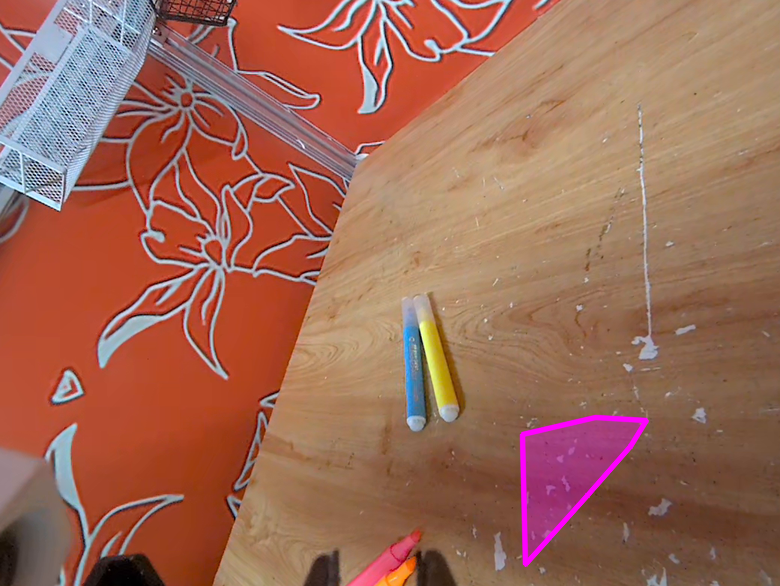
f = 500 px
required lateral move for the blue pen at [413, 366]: Right.
